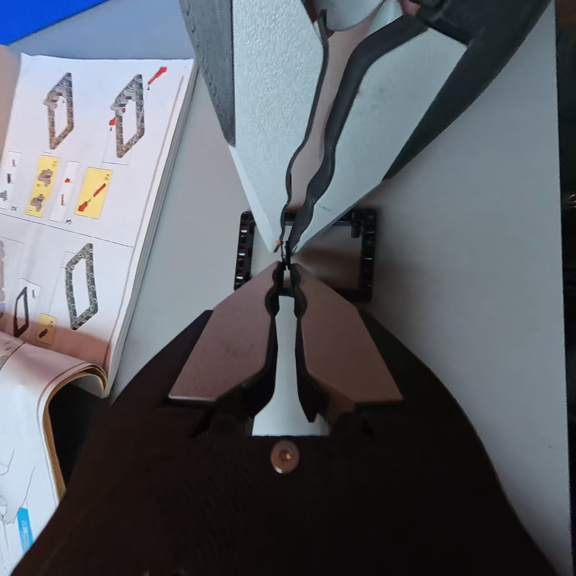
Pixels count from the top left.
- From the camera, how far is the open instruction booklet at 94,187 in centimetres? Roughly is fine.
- 20 centimetres
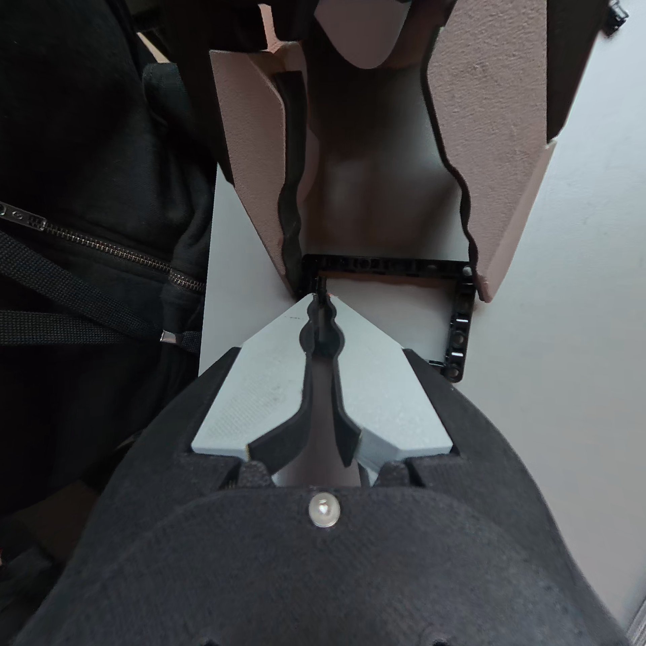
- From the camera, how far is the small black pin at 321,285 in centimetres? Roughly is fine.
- 15 centimetres
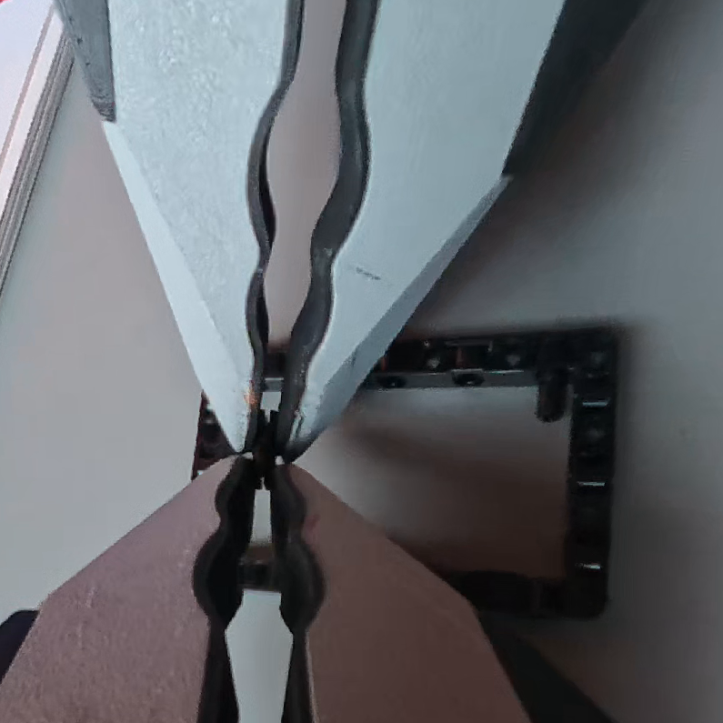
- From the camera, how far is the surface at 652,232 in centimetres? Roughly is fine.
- 17 centimetres
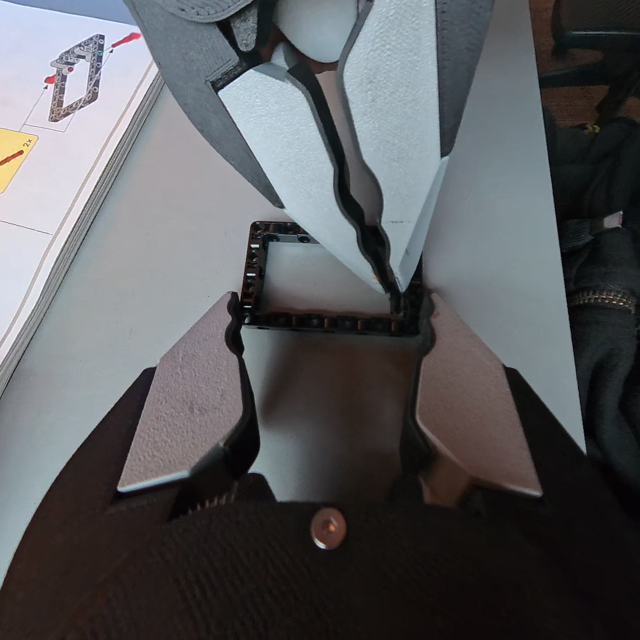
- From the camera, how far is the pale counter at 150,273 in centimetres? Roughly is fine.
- 16 centimetres
